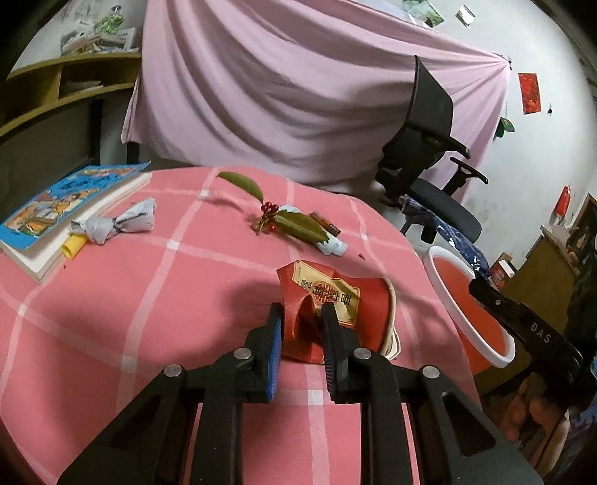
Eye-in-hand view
Under 19 centimeters from the camera, the spot at column 374, row 235?
(A) Yes
(B) No
(B) No
How long would a straight line from the crushed red paper cup @ column 371, row 311 to the small white tube @ column 333, row 246 be?
(A) 12.6 centimeters
(B) 8.3 centimeters
(A) 12.6 centimeters
What's the camera depth reading for the crushed red paper cup @ column 371, row 311?
(A) 50.3 centimeters
(B) 13.3 centimeters
(C) 97.8 centimeters
(D) 25.8 centimeters
(B) 13.3 centimeters
Does the spot at column 152, row 134 appear deeper in the image than the small white tube @ column 333, row 246?
(A) No
(B) Yes
(B) Yes
Does the spot at column 328, row 430 appear deeper in the image than the spot at column 312, row 207?
(A) Yes
(B) No
(B) No
Please tell me the depth of the pink checked tablecloth @ column 130, row 298 as seen from the camera.
(A) 12.0 centimeters
(B) 6.2 centimeters
(A) 12.0 centimeters
Find the distance between the pink checked tablecloth @ column 130, row 298 and the spot at column 328, row 430.
(A) 26.7 centimeters
(B) 15.1 centimeters
(C) 8.5 centimeters
(B) 15.1 centimeters
